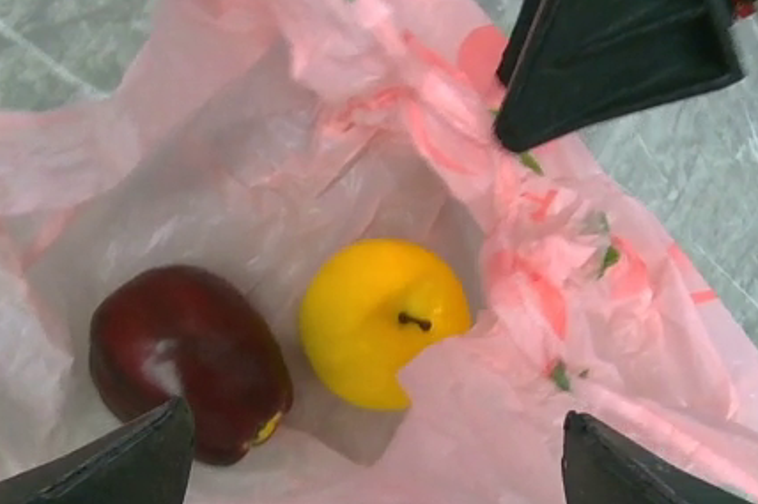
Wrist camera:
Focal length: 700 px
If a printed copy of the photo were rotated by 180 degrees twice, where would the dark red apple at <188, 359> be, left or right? left
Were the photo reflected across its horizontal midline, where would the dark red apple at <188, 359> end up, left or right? left
